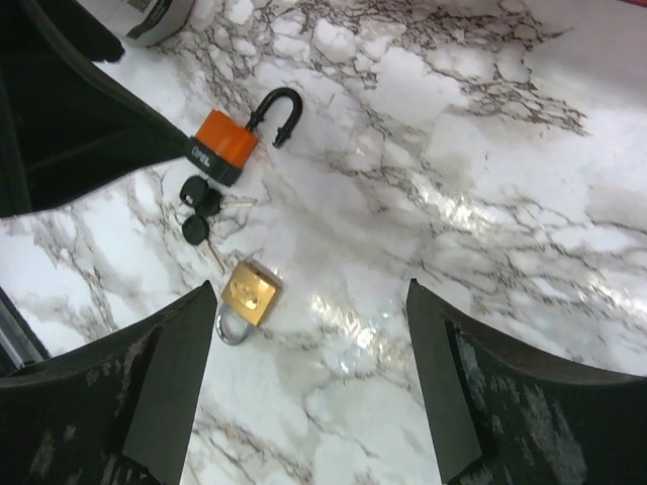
Question: Would you agree or disagree that, from the camera's view, the small brass padlock at [250, 292] is not on the gripper's right?
Answer: agree

Question: Moving the orange-and-black padlock at [220, 147] away from the photo's centre by pushing: which side is the pusher on, left or right?
Answer: right

